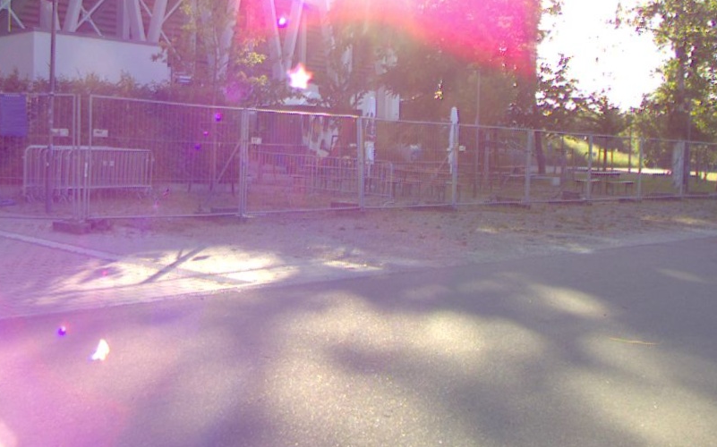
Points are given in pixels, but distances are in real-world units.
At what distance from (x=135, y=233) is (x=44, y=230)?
132cm

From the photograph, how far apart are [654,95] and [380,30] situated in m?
12.9

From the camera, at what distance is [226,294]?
26.6 ft

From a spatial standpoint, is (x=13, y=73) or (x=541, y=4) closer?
(x=13, y=73)

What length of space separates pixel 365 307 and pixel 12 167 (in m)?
13.1

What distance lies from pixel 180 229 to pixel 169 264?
370 cm

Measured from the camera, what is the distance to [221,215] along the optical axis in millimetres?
15398

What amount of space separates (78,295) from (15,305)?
764mm

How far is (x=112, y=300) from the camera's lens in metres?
7.50

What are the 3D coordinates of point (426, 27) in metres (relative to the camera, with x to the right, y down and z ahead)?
(3.08, -8.97, 43.27)

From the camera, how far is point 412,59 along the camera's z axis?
50.1 m

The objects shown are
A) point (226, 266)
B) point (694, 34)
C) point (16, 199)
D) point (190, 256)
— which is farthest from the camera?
point (694, 34)

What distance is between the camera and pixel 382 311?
785 cm

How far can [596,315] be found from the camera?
8.32m

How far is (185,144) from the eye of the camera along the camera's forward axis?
22740 millimetres

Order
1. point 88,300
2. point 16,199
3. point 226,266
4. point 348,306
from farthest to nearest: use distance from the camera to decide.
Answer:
point 16,199 > point 226,266 > point 348,306 > point 88,300

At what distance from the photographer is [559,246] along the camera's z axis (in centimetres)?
1439

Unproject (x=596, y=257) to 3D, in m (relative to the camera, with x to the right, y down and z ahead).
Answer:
(3.12, 0.42, 13.05)

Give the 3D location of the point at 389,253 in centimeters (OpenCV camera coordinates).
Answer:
(36, 37, 1189)

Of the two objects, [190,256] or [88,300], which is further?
[190,256]

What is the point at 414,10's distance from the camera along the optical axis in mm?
41996

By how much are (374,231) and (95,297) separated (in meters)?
7.52

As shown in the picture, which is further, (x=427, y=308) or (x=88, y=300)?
(x=427, y=308)
